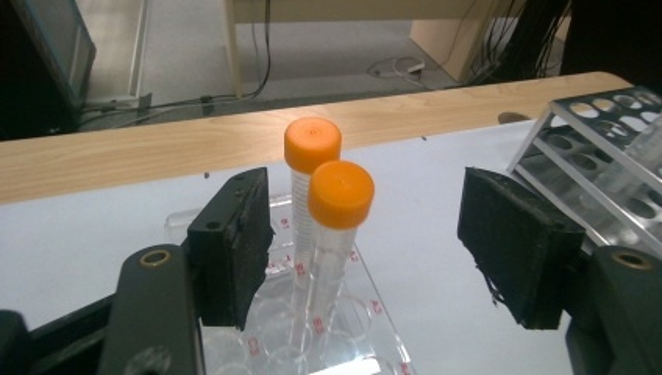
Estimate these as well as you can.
The width of the orange cap at column 341, row 192 is 20 millimetres.
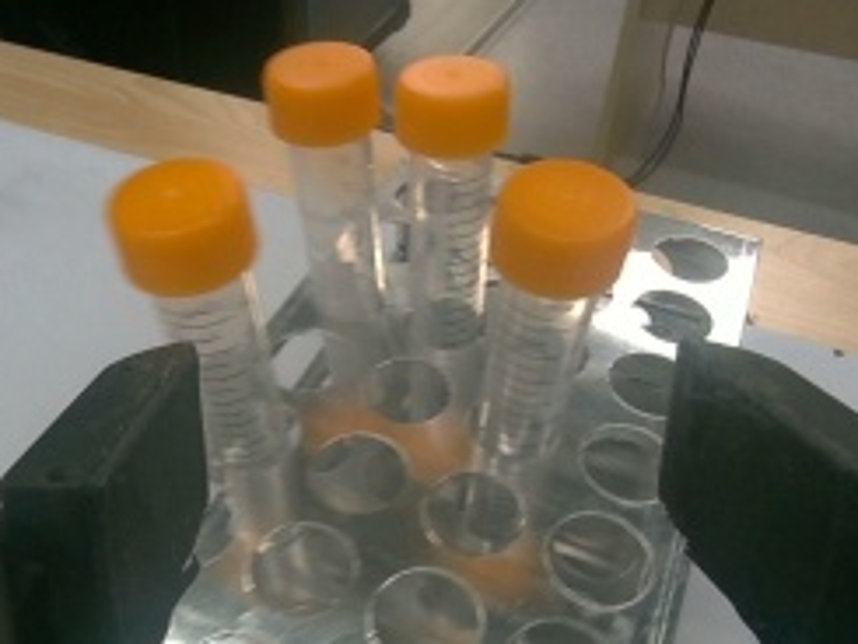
The width of the bright orange cap at column 565, row 218 is 20 millimetres.
